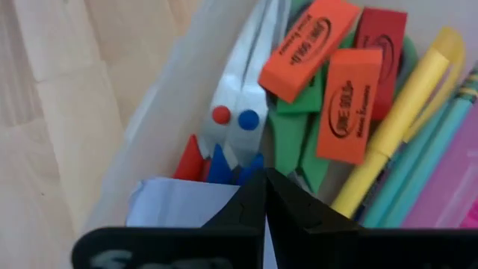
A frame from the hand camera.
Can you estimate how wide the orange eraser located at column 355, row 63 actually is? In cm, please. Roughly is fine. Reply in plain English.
For the orange eraser located at column 355, row 63, the width is 2 centimetres.
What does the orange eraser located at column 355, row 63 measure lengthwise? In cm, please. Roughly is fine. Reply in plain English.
At its longest, the orange eraser located at column 355, row 63 measures roughly 5 centimetres.
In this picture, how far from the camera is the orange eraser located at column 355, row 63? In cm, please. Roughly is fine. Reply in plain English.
The orange eraser located at column 355, row 63 lies at roughly 10 centimetres from the camera.
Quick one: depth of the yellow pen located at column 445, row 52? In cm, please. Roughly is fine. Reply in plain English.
Looking through the camera, the yellow pen located at column 445, row 52 is about 10 centimetres away.
